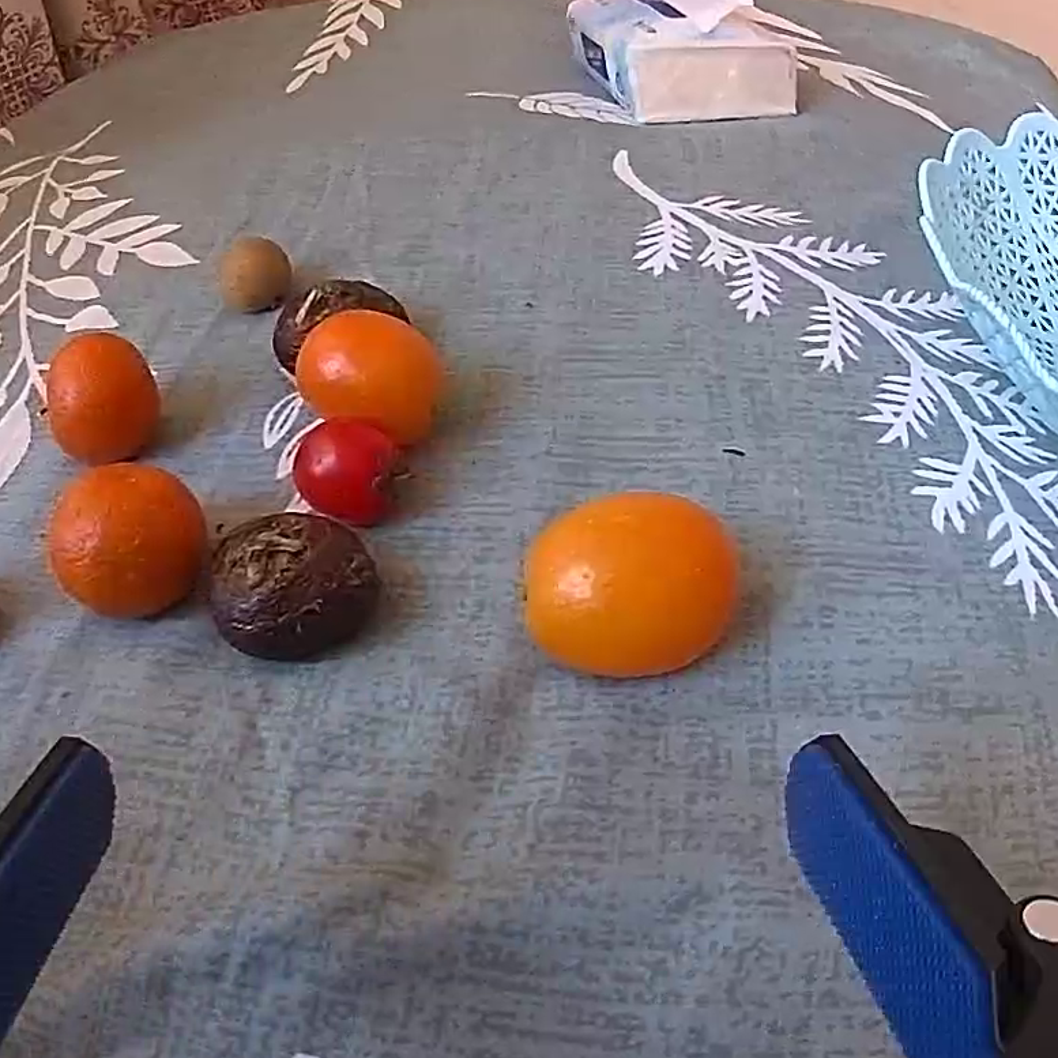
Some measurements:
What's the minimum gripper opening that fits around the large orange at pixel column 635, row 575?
4.2 cm
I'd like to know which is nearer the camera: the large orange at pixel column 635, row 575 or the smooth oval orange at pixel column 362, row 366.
the large orange
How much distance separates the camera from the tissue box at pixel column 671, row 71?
35.7 cm
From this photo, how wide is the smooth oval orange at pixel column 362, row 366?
3.9 cm
